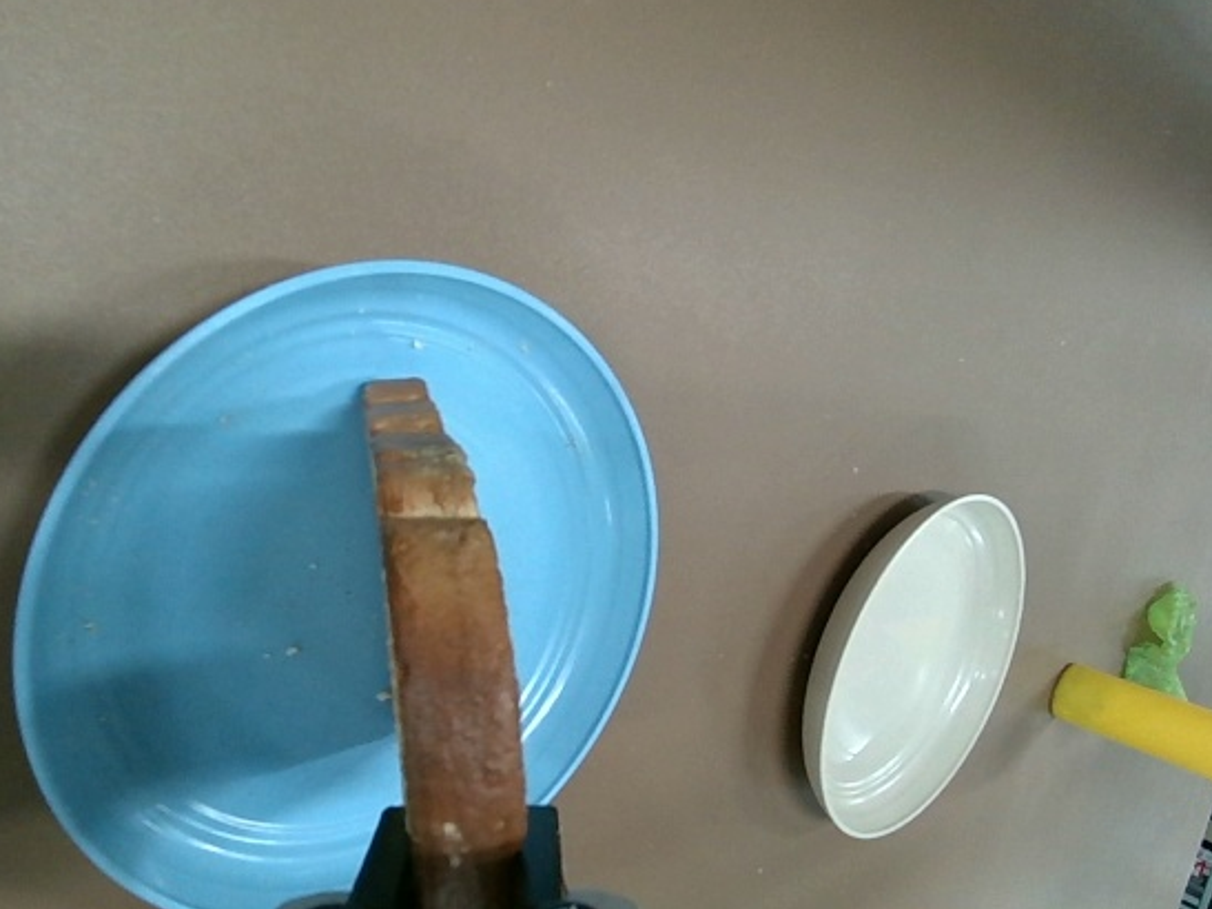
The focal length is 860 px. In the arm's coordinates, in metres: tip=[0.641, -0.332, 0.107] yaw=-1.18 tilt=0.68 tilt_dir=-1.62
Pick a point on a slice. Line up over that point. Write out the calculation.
Slice: at (448, 632)
Where the gripper would land: (266, 651)
Gap right in the picture ~ -0.009 m (as if seen from straight overhead; perspective puts the point's pixel right of the landing spot)
Gap up in the picture ~ 0.055 m
Picture right, in the arm's axes = (cos(yaw), sin(yaw)) = (cos(-1.18), sin(-1.18)) = (0.381, -0.925)
Picture up, in the arm's axes = (-sin(yaw), cos(yaw)) = (0.925, 0.381)
Move = gap right * picture right + gap up * picture up = -0.009 * (0.381, -0.925) + 0.055 * (0.925, 0.381) = (0.047, 0.029) m
Goal = tip + move = (0.641, -0.332) + (0.047, 0.029) = (0.688, -0.303) m
Length of the move = sqrt(0.047**2 + 0.029**2) = 0.055 m
Lined up before the move (within 0.02 m)? 0.055 >= 0.02, so no
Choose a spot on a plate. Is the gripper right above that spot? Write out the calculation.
Plate: at (204, 608)
Where the gripper would land: (266, 651)
Gap right in the picture ~ -0.015 m
Gap up in the picture ~ 0.018 m
Picture right, in the arm's axes = (cos(yaw), sin(yaw)) = (cos(-1.18), sin(-1.18)) = (0.381, -0.925)
Picture up, in the arm's axes = (-sin(yaw), cos(yaw)) = (0.925, 0.381)
Move = gap right * picture right + gap up * picture up = -0.015 * (0.381, -0.925) + 0.018 * (0.925, 0.381) = (0.011, 0.021) m
Goal = tip + move = (0.641, -0.332) + (0.011, 0.021) = (0.652, -0.311) m
Length of the move = sqrt(0.011**2 + 0.021**2) = 0.024 m
Lined up (within 0.02 m)? 0.024 >= 0.02, so no
